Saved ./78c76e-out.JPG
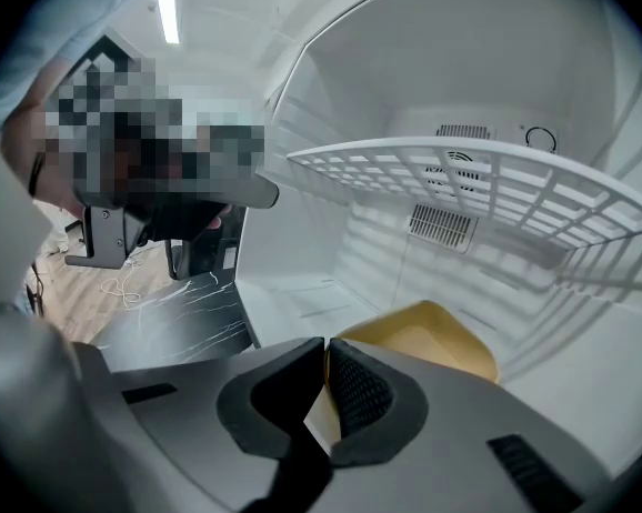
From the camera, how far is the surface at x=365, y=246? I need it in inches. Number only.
12.8
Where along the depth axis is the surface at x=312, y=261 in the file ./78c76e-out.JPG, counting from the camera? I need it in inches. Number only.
13.7
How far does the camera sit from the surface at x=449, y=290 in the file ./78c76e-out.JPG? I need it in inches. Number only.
7.8
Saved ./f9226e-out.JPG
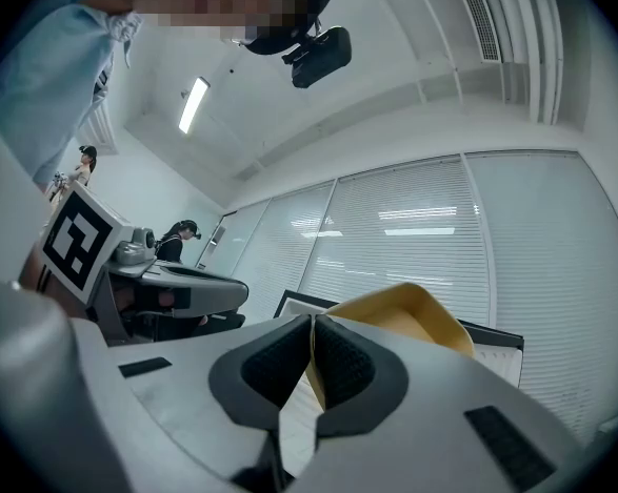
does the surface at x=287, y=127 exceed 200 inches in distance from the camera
No.
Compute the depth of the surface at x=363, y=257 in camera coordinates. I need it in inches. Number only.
38.4
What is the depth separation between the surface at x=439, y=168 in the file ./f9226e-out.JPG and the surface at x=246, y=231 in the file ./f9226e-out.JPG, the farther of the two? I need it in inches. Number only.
55.3
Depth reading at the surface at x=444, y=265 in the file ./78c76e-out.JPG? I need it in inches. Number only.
8.2
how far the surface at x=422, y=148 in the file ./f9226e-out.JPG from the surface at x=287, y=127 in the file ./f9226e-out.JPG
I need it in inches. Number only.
86.6
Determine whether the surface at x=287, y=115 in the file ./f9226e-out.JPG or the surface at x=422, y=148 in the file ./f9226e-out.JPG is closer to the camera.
surface at x=422, y=148 in the file ./f9226e-out.JPG
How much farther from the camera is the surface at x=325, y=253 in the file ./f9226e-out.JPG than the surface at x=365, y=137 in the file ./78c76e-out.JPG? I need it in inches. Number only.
35.5
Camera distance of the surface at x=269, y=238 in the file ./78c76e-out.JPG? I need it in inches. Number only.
11.2
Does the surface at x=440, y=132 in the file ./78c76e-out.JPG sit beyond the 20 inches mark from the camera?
No.
